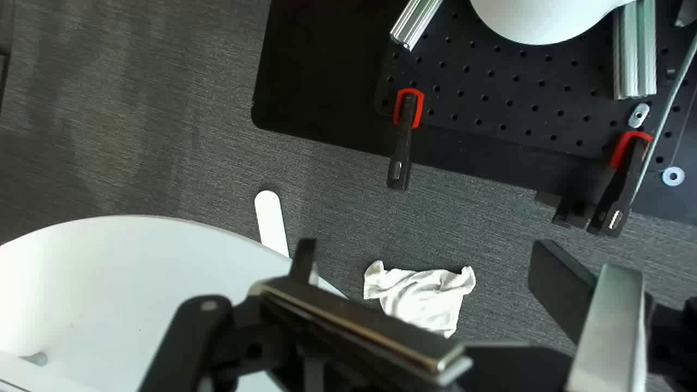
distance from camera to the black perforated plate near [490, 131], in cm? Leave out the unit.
43.2

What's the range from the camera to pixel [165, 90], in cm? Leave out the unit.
136.2

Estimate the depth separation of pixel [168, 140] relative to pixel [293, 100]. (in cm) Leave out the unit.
88.8

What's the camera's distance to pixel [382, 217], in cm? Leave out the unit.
127.2

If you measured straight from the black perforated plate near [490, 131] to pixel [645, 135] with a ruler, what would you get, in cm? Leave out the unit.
14.4

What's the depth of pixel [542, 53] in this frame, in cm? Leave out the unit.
41.4

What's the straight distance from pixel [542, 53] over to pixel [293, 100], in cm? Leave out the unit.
28.2

